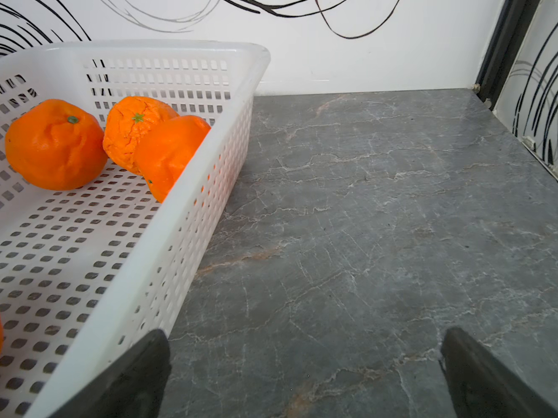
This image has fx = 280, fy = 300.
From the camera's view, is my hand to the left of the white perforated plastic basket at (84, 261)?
No
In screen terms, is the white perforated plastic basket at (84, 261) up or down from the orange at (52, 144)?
Down
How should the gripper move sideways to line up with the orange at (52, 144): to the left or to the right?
Left
